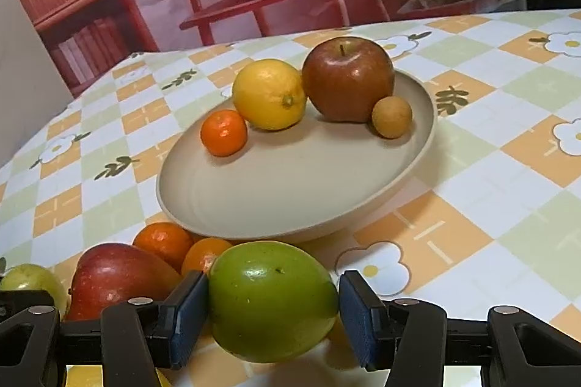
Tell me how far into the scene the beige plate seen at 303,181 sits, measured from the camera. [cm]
About 29.8 centimetres
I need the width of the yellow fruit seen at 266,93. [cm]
About 5.4 centimetres
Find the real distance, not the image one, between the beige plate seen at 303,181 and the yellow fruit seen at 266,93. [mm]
About 73 millimetres
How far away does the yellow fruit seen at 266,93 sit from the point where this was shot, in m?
About 0.327 metres
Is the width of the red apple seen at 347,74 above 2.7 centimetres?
Yes
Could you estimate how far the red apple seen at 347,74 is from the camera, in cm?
About 29.8 centimetres
